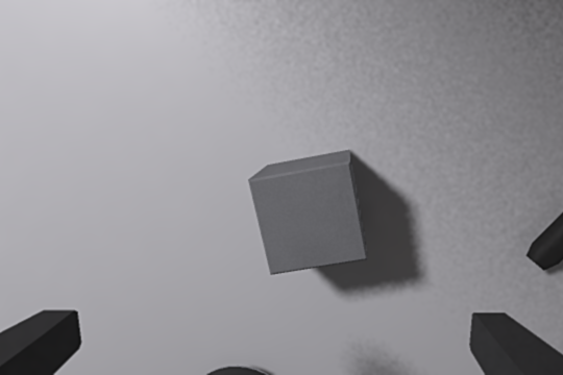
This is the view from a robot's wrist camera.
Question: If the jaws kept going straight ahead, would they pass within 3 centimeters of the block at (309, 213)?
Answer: Yes.

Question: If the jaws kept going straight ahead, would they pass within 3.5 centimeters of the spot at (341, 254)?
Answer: Yes.

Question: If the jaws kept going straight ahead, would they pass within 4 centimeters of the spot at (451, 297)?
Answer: No.

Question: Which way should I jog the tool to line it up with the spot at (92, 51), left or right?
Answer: Left.

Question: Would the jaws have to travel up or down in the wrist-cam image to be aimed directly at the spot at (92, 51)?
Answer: Up.

